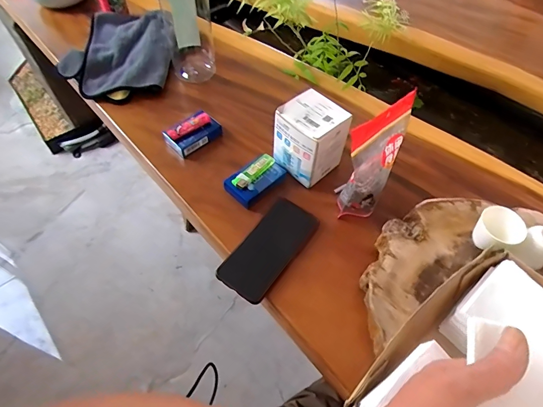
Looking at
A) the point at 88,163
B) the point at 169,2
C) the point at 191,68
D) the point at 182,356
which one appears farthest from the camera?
the point at 88,163

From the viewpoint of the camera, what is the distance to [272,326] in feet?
3.95

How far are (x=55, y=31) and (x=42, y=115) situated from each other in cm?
95.5

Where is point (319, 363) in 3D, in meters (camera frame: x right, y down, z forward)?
(0.062, 0.205, 0.464)

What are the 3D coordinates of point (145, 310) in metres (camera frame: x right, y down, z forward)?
(-0.413, 0.349, 1.191)

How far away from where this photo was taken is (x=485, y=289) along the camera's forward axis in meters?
0.40

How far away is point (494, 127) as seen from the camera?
2.838 feet

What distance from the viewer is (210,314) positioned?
120.6cm

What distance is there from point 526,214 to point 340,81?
41.3 centimetres

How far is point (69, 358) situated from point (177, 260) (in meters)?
0.44

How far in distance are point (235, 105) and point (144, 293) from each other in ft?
2.54

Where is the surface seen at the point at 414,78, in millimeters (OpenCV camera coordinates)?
(374, -327, 948)

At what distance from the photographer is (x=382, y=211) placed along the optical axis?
23.50 inches

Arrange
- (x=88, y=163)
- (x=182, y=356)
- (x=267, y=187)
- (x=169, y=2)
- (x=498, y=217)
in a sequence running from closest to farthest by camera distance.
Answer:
(x=498, y=217), (x=267, y=187), (x=169, y=2), (x=182, y=356), (x=88, y=163)

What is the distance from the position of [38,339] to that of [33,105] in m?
1.03

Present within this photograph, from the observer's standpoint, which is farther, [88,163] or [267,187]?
[88,163]

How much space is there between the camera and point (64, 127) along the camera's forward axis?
1536 mm

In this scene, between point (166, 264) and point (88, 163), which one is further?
point (88, 163)

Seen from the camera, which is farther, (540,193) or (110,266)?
(110,266)

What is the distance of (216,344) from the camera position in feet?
3.90

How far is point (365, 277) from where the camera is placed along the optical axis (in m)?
0.48

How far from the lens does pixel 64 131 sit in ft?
5.10
